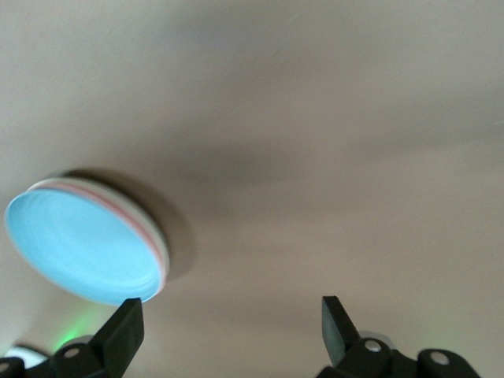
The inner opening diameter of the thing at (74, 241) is 0.186 meters.
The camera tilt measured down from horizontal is 53°.
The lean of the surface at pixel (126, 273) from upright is 75°.
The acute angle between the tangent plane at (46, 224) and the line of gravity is 63°.
